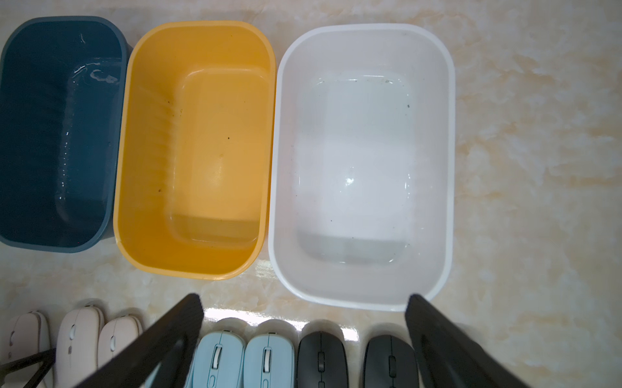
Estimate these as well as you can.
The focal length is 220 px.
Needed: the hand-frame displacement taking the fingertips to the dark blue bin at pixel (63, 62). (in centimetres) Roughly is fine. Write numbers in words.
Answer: Thirty-three centimetres left, then ten centimetres up, then twenty-seven centimetres forward.
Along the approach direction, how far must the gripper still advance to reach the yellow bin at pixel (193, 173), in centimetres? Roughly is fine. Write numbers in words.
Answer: Twenty centimetres.
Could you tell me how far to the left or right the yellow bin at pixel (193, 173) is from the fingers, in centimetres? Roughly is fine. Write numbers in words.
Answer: Fifteen centimetres left.
